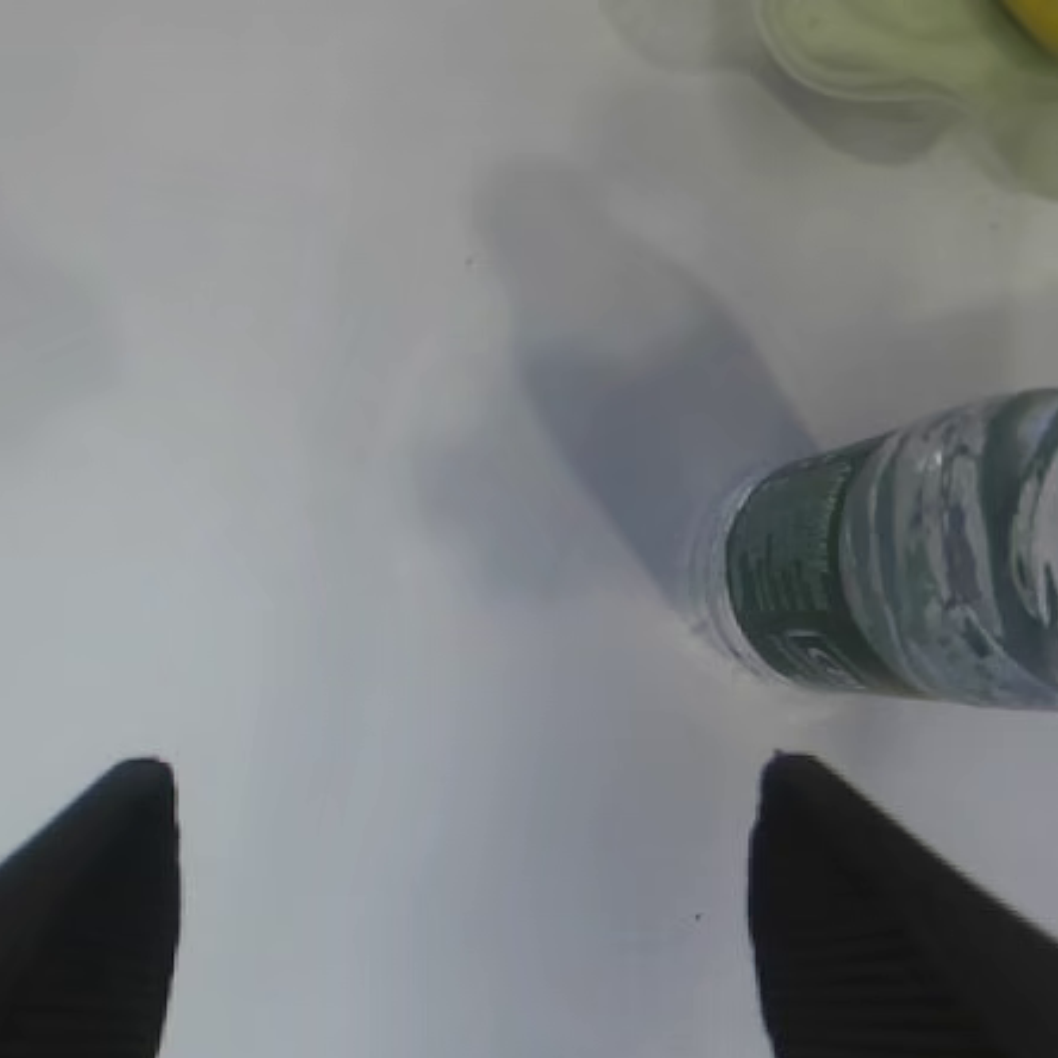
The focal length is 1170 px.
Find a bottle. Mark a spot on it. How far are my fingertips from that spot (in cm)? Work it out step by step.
Where the fingertips would meet: at (467, 841), depth ≈ 12.0 cm
Bottle: at (1004, 554), depth ≈ 19.1 cm
Forward = object depth - fingertip depth = 19.1 - 12.0 = 7.1 cm
Right of the fingertips ≈ 8.8 cm
Down from the fingertips ≈ -2.8 cm
Straight-line distance = √(forward² + right² + down²) = √(7.1² + 8.8² + (-2.8)²) = 11.6 cm
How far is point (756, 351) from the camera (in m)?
0.311
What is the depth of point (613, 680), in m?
0.296
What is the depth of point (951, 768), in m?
0.311
